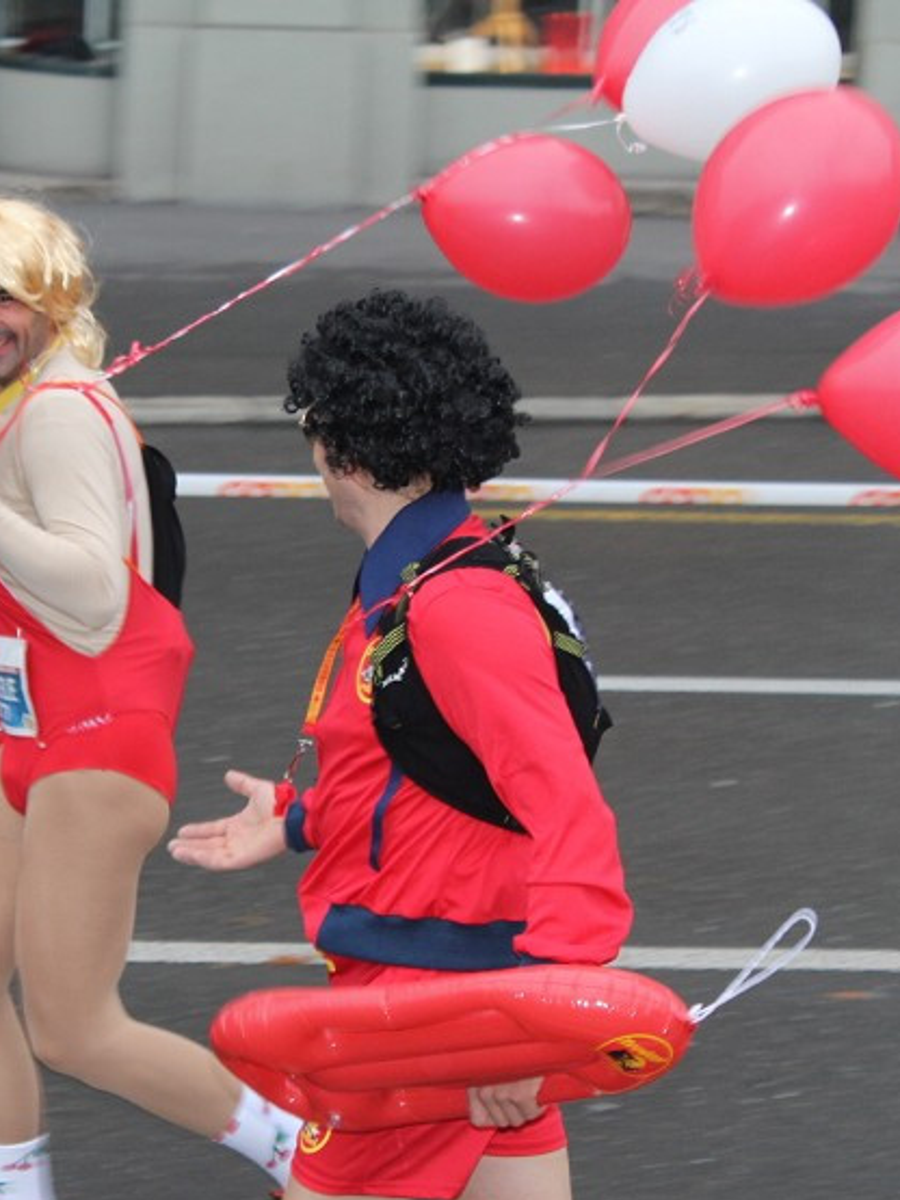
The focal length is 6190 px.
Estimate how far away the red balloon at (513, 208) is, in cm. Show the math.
Endpoints: (422, 217), (631, 217)
Real size ≈ 33.6 cm
Size in pixels = 631 − 422 = 209 px
Distance = focal length × real size / size in pixels = 6190 × 33.6 / 209 = 995.1 cm
